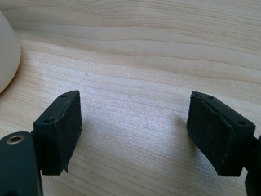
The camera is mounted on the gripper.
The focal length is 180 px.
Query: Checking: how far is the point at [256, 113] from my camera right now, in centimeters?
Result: 11.6 centimeters, roughly.
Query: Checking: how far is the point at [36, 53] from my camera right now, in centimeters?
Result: 12.9 centimeters, roughly.
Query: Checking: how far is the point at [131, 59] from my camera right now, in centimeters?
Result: 13.2 centimeters, roughly.
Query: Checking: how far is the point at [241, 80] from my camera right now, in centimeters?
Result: 12.8 centimeters, roughly.
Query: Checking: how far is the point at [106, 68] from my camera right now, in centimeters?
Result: 12.6 centimeters, roughly.
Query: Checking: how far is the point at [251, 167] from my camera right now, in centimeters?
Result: 6.5 centimeters, roughly.
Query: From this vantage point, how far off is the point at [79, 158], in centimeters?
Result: It's roughly 9.6 centimeters from the lens.
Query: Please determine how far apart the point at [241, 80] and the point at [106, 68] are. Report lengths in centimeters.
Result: Around 9.5 centimeters.
